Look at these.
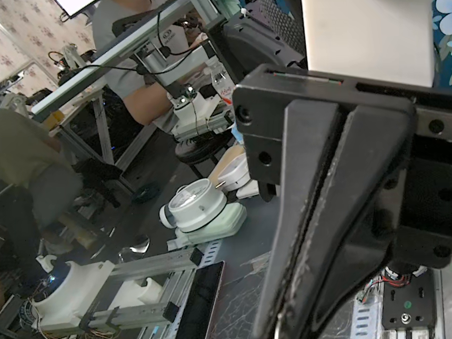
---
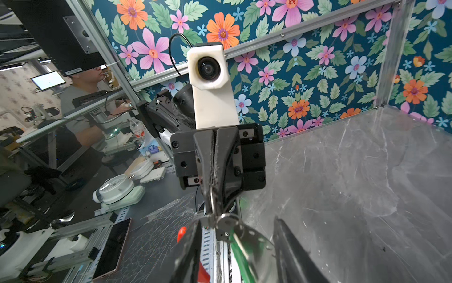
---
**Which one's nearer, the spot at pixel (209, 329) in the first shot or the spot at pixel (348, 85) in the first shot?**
The spot at pixel (348, 85) in the first shot.

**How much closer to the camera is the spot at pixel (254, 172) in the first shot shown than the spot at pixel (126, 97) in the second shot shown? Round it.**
20 inches.

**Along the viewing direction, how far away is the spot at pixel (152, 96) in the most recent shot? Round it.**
25 inches.

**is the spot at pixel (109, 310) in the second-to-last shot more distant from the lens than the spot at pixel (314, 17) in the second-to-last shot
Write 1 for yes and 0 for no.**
1

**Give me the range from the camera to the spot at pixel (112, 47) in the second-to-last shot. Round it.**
31 inches.

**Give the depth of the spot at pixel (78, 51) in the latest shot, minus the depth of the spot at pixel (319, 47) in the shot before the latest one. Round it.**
18 inches.

